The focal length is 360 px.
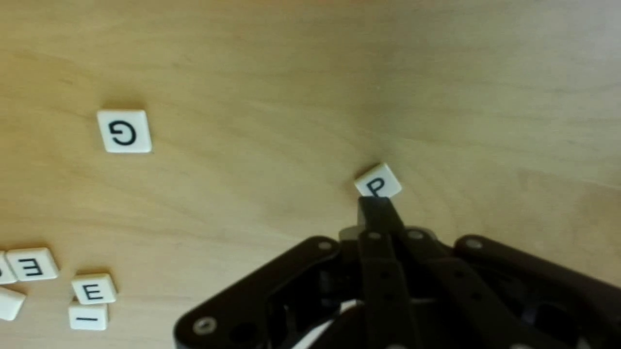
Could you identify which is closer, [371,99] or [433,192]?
[371,99]

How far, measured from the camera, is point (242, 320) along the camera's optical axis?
0.287ft

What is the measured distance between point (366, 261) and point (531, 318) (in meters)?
0.05

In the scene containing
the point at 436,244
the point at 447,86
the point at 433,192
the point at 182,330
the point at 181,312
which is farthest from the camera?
the point at 181,312

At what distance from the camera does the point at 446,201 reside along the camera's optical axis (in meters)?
0.20

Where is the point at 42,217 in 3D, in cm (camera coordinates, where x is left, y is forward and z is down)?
(13.2, 17.4, 2.0)

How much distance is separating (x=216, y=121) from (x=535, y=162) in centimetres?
16.6

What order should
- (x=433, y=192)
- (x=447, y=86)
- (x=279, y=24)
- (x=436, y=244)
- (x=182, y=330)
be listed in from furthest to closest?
(x=433, y=192) → (x=447, y=86) → (x=279, y=24) → (x=436, y=244) → (x=182, y=330)

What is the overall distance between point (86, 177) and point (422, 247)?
153mm

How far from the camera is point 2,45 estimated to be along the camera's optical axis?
0.14m

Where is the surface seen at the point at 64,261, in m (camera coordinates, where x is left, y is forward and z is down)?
(0.131, 0.188, 0.045)

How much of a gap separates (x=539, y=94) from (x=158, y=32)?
174 millimetres

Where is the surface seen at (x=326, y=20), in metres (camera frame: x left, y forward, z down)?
(-0.005, 0.147, -0.065)

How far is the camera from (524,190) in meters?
0.20

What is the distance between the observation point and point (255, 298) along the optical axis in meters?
0.09

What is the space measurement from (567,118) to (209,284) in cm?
21.2

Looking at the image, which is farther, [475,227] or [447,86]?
[475,227]

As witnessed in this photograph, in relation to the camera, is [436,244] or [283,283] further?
[436,244]

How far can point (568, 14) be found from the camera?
0.513 ft

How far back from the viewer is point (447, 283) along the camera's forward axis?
3.71 inches

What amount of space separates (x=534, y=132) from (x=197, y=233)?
0.18 metres

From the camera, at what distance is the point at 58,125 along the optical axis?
6.07 inches

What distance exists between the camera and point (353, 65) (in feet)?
0.51
